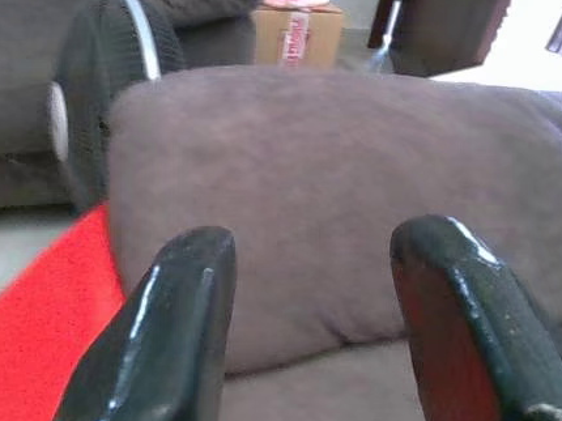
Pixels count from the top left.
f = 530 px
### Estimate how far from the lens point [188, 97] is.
About 446 mm.

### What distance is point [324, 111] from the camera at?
About 454 mm.

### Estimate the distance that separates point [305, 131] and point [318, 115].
About 24 mm.

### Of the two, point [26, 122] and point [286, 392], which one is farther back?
Point [26, 122].

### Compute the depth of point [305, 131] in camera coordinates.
About 435 mm.

